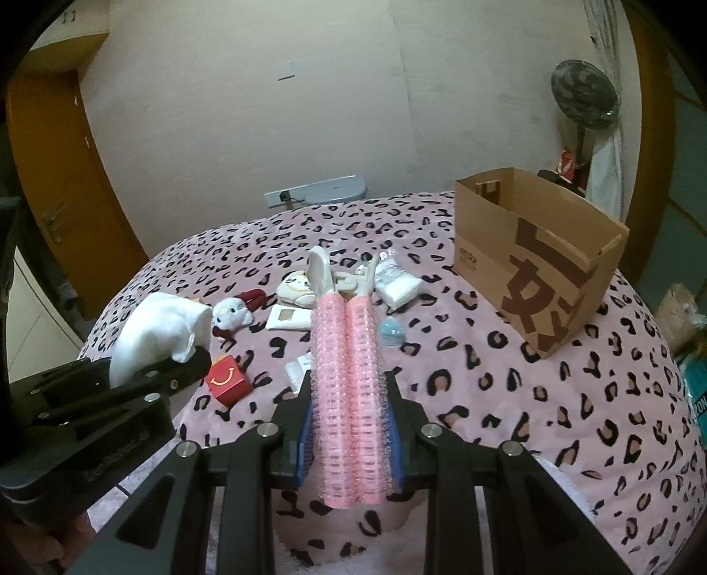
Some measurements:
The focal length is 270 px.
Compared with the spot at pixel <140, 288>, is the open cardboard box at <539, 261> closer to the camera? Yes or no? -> yes
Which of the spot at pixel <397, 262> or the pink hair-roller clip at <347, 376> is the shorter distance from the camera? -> the pink hair-roller clip at <347, 376>
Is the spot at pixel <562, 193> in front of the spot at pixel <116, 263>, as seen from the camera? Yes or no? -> yes
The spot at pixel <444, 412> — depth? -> ~282 mm
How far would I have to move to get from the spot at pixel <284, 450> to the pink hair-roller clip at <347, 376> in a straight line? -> ~35 mm
